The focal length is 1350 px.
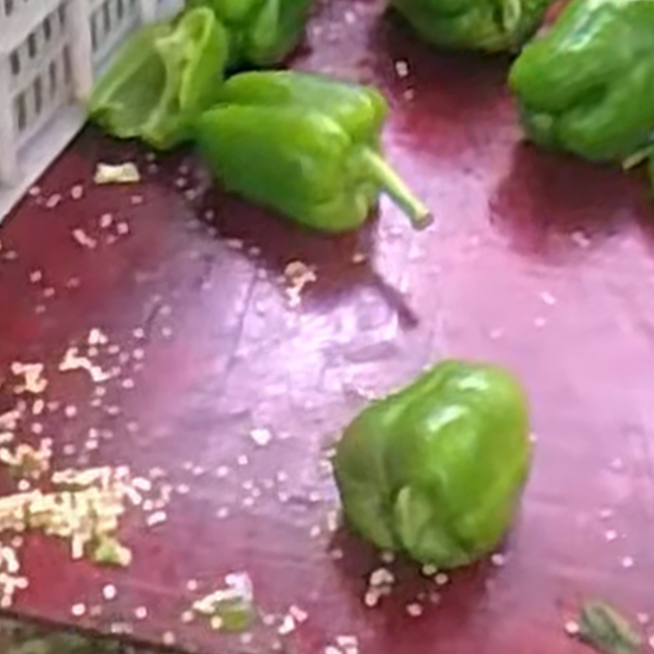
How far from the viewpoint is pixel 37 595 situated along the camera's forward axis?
566mm

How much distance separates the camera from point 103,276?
0.697m

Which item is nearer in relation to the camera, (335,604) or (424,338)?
(335,604)

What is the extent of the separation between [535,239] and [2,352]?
28.4cm

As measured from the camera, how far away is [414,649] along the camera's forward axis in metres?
0.558

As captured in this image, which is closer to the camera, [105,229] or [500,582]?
[500,582]

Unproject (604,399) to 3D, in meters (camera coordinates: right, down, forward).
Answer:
(0.130, 0.034, 0.643)

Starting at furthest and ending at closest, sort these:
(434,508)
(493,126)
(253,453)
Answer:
(493,126)
(253,453)
(434,508)

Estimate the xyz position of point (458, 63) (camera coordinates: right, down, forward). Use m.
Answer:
(0.081, -0.162, 0.823)

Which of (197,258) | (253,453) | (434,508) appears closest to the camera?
(434,508)

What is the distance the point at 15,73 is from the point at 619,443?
1.155 ft

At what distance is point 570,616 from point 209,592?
0.149 meters

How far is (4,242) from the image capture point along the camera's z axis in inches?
27.58

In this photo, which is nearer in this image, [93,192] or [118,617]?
[118,617]

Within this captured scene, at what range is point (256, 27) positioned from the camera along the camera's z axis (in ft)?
2.543

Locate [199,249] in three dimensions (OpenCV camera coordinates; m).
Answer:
(-0.068, -0.041, 0.713)

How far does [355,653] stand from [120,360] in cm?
18.8

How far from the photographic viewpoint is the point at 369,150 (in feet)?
2.243

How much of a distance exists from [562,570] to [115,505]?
0.194 metres

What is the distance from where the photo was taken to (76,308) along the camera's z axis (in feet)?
2.231

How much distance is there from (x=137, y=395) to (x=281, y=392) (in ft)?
0.225

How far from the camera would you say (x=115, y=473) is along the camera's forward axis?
60.5cm

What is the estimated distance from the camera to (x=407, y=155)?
76.3 cm
